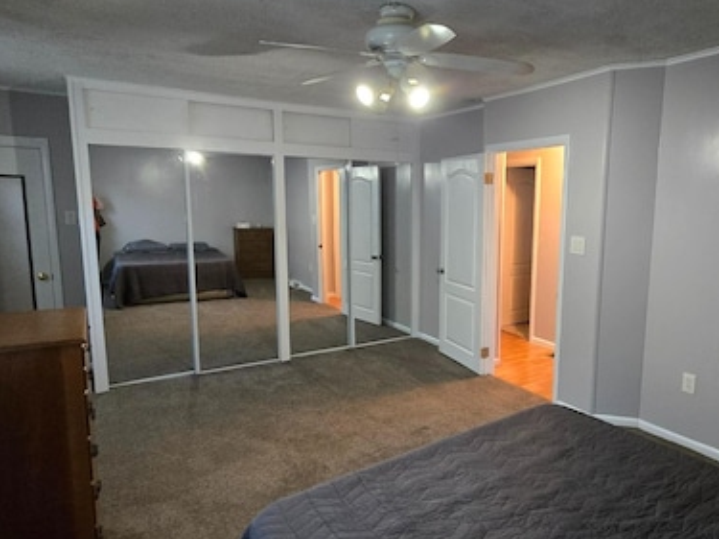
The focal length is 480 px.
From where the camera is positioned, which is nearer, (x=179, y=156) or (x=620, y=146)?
(x=620, y=146)

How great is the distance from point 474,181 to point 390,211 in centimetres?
150

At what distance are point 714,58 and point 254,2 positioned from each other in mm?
2491

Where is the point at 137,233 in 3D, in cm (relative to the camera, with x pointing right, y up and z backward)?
(-181, 31, -441)

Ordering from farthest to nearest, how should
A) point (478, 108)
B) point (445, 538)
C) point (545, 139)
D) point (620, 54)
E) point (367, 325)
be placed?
1. point (367, 325)
2. point (478, 108)
3. point (545, 139)
4. point (620, 54)
5. point (445, 538)

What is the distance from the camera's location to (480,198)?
3.97 metres

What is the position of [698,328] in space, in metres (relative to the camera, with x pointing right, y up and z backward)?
(2.09, -0.37, -2.64)

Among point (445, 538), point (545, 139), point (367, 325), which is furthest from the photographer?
point (367, 325)

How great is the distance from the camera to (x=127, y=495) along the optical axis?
2769 millimetres

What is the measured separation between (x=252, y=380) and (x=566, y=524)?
10.7ft

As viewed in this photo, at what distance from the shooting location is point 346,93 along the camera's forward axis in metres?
3.96

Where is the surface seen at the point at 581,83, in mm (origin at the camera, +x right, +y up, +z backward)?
(1528, 1276, -3044)

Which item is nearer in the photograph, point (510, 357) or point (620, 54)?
point (620, 54)

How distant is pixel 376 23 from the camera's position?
2.30 metres

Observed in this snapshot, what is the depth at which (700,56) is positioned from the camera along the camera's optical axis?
8.14ft

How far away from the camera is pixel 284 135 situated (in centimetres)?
451

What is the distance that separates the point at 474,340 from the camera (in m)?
4.18

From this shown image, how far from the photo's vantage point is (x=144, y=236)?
4.46 metres

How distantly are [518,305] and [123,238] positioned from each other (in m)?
4.10

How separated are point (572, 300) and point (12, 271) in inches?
175

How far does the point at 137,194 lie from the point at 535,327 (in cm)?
400

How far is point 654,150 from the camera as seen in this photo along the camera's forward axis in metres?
2.79
